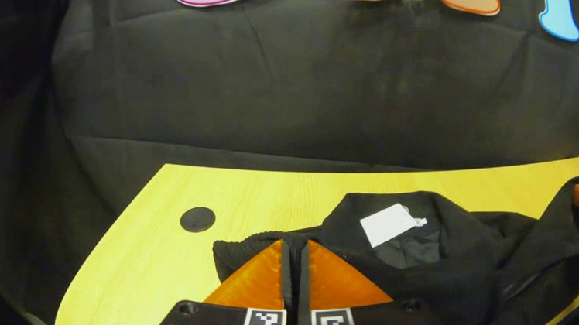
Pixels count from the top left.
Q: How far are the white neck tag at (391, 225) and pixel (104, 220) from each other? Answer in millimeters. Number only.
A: 843
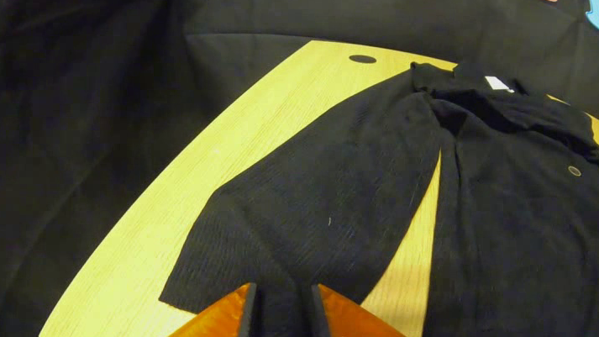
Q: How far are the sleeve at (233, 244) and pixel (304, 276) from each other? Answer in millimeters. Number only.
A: 49
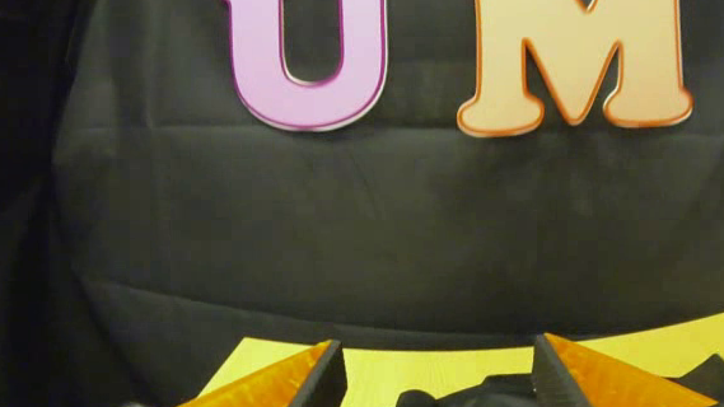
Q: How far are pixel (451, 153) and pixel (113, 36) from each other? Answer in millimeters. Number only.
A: 693
